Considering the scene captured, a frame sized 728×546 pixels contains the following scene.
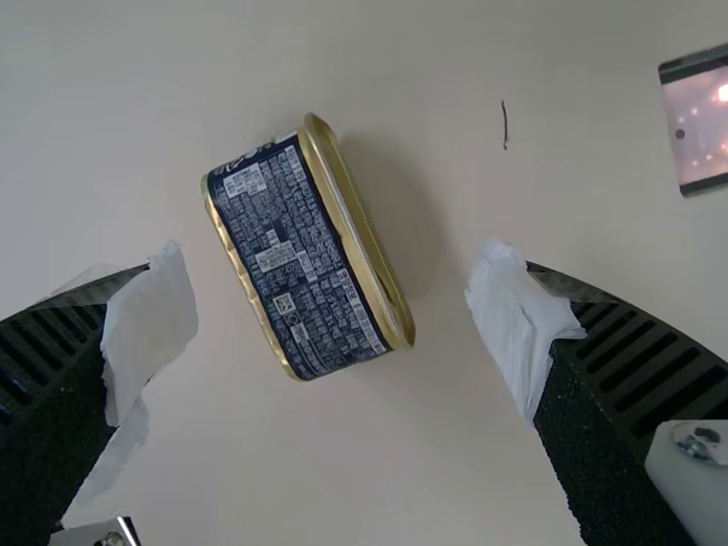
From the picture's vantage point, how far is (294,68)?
217mm

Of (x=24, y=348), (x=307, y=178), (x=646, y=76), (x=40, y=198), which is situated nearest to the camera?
(x=24, y=348)

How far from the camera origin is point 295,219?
172 mm

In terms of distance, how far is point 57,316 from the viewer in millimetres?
85

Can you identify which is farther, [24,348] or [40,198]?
[40,198]

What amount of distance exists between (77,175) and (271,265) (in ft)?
0.424

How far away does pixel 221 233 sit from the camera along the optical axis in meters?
0.178

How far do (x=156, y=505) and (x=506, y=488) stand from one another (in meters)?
0.191

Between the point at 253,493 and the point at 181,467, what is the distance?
0.137 feet

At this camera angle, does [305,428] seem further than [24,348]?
Yes

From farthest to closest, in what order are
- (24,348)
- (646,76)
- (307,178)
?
(646,76) > (307,178) > (24,348)

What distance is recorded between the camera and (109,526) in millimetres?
262

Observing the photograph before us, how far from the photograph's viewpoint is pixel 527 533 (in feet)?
0.806

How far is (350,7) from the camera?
211mm

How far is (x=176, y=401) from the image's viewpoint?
248 millimetres

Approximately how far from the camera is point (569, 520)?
24.3cm

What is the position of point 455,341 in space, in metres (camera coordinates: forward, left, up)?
(0.232, -0.044, -0.034)

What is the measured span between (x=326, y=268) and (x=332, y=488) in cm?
13.9

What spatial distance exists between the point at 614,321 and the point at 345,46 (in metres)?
0.178

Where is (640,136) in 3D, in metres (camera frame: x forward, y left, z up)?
(0.211, -0.124, 0.061)

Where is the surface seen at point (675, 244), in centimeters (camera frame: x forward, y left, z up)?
(21.7, -14.4, 1.3)

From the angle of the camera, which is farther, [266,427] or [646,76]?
[266,427]
